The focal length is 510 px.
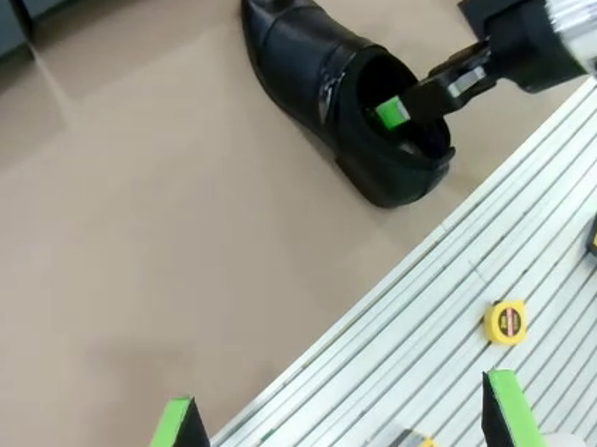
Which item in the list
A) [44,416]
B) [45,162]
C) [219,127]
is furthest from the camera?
[219,127]

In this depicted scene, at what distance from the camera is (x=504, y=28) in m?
0.318

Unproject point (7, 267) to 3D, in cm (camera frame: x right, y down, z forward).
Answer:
(-24.7, 3.4, 38.7)

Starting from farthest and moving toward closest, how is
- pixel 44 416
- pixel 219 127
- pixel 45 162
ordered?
pixel 219 127, pixel 45 162, pixel 44 416

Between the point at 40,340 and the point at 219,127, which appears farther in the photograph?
the point at 219,127

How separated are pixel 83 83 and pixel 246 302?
0.820 ft

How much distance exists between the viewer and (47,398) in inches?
14.67

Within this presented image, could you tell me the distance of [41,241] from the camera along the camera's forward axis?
1.310 feet

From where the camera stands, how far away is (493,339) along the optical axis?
24.56 inches

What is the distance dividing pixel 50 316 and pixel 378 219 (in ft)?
1.013

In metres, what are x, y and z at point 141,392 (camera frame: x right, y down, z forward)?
(-0.131, 0.137, 0.395)

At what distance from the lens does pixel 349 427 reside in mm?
571

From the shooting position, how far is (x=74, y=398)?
37.9 cm

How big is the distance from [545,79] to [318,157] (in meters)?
0.225

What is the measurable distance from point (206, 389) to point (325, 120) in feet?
0.814

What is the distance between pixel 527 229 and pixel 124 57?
57.6 cm

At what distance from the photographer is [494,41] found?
12.85 inches

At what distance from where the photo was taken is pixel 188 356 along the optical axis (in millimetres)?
412

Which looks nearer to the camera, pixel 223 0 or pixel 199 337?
pixel 199 337

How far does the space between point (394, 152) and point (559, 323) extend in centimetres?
45.2

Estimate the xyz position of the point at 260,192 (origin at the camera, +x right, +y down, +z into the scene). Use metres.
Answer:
(-0.034, -0.028, 0.459)

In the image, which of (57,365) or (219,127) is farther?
(219,127)

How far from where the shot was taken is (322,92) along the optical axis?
42.7 cm
